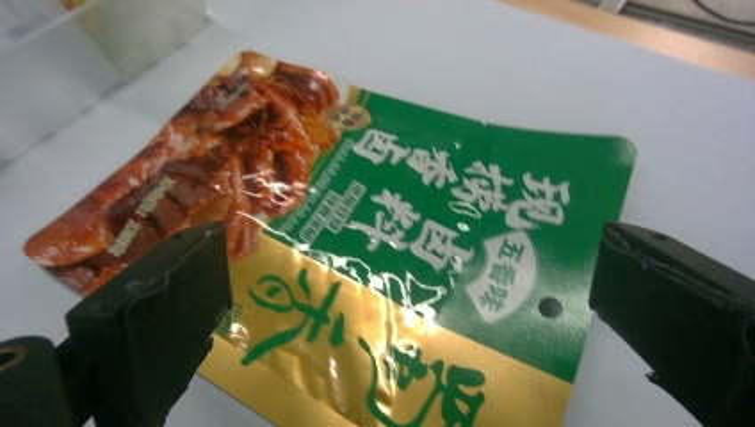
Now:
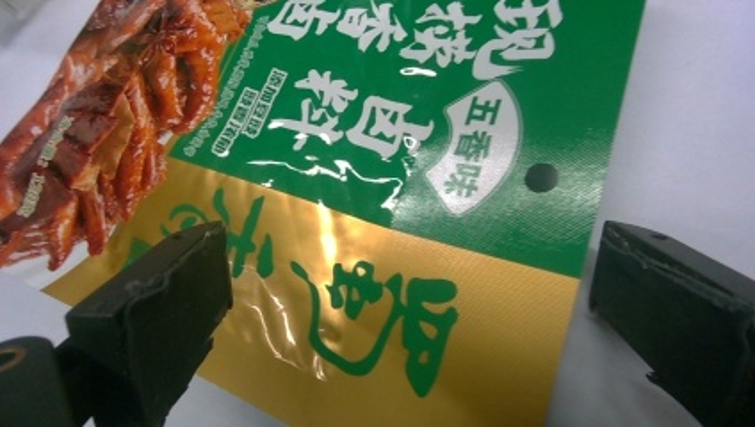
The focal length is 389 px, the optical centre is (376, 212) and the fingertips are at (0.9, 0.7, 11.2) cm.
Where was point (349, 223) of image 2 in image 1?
[406, 314]
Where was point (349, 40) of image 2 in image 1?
[416, 173]
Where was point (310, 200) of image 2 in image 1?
[377, 291]
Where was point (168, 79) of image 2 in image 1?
[265, 168]
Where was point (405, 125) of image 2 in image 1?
[452, 247]
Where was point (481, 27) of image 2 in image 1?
[513, 188]
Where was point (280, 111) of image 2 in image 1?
[358, 216]
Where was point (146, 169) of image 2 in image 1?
[240, 239]
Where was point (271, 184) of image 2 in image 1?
[347, 273]
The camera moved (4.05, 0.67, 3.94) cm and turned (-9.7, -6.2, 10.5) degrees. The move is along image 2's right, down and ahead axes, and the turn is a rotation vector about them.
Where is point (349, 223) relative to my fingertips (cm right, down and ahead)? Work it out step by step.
Same point in image 1: (406, 314)
Lens distortion: small
Corrected for the turn = (406, 314) rotated by (9.7, 6.2, -10.5) degrees = (459, 237)
Parallax in x = 459 − 349 = 110 px
Pixels from centre = 459 − 376 = 83 px
Depth = (focal length × move right − pixels from centre × move ahead) ÷ parallax = (389 × 4.05 − 83 × 3.94) ÷ 110 = (1575.45 − 327.02) ÷ 110 = 1248.43 ÷ 110 = 11.3 cm
Right of the camera = (x − centre x) × depth ÷ focal length = (349 − 376) × 11.3 ÷ 389 = -0.8 cm
Down from the camera = (y − centre y) × depth ÷ focal length = (223 − 212) × 11.3 ÷ 389 = 0.3 cm
Offset = (right, down, depth) − fingertips = (-0.8, 0.3, 11.3) − (0.9, 0.7, 11.2) = (-1.7, -0.4, 0.1) cm
Is that point where the fingertips would close? yes
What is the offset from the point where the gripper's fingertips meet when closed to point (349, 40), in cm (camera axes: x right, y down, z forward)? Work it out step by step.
Same point in image 1: (416, 173)
Lens distortion: small
Corrected for the turn = (416, 173) rotated by (9.7, 6.2, -10.5) degrees = (447, 93)
Parallax in x = 447 − 349 = 98 px
Pixels from centre = 447 − 376 = 71 px
Depth = (focal length × move right − pixels from centre × move ahead) ÷ parallax = (389 × 4.05 − 71 × 3.94) ÷ 98 = (1575.45 − 279.74) ÷ 98 = 1295.71 ÷ 98 = 13.2 cm
Right of the camera = (x − centre x) × depth ÷ focal length = (349 − 376) × 13.2 ÷ 389 = -0.9 cm
Down from the camera = (y − centre y) × depth ÷ focal length = (40 − 212) × 13.2 ÷ 389 = -5.8 cm
Offset = (right, down, depth) − fingertips = (-0.9, -5.8, 13.2) − (0.9, 0.7, 11.2) = (-1.8, -6.5, 2.0) cm
Is that point where the fingertips would close? no
